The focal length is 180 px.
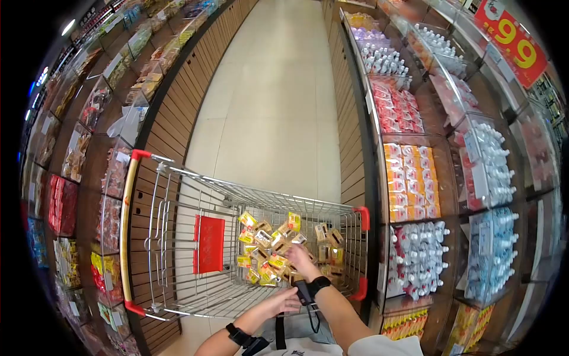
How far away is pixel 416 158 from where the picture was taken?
1.962 ft

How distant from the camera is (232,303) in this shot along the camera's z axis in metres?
0.49

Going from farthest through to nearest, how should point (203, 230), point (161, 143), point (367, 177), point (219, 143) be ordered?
point (219, 143)
point (161, 143)
point (367, 177)
point (203, 230)

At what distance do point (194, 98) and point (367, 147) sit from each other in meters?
1.45

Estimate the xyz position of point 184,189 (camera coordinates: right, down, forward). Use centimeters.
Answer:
(-90.6, 13.0, 126.3)

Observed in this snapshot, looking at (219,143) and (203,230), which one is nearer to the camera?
(203,230)

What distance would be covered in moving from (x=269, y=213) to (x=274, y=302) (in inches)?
21.39

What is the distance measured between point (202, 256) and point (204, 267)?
0.04 m

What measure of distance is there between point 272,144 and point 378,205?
1016 mm

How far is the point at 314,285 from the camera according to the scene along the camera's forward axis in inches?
15.93

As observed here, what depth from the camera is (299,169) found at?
1.40 metres

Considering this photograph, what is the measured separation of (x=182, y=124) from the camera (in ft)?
3.98

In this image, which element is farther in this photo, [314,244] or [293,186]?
[293,186]

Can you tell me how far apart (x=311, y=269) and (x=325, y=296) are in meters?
0.10

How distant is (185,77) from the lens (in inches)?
44.70

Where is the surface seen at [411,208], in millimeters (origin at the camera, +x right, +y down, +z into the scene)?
(404, 127, 544)

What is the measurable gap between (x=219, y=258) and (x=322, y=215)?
19.64 inches

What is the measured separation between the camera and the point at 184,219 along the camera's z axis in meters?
1.19

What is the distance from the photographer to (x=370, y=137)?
75.9cm

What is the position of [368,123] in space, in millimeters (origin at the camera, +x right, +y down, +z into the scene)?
(323, -223, 757)

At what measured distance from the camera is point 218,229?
643 millimetres

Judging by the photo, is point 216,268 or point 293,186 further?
point 293,186

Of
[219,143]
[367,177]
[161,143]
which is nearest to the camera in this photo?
[367,177]
